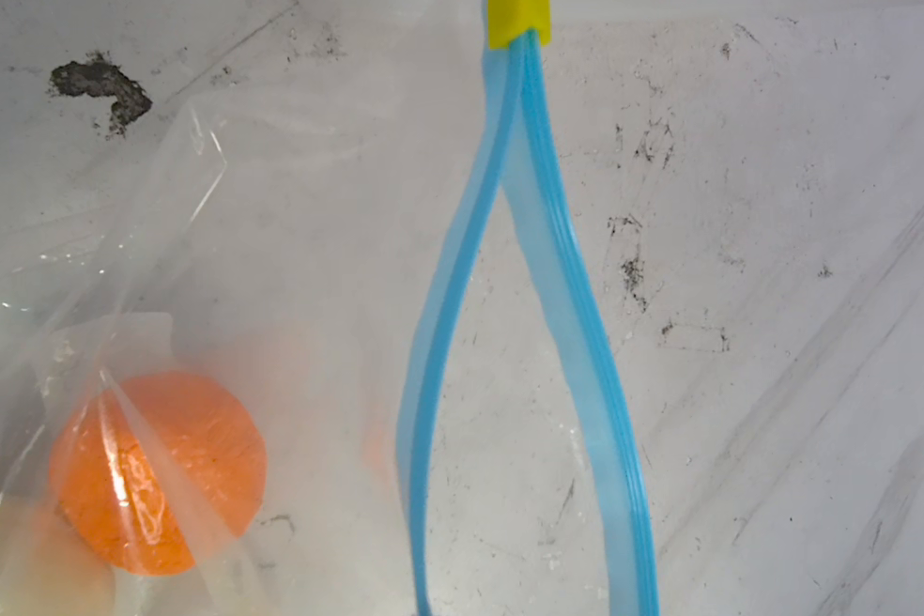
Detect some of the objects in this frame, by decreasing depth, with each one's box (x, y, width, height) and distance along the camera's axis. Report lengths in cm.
1. dark object: [50, 52, 103, 86], 22.7 cm
2. orange ball: [49, 372, 218, 204], 20.1 cm

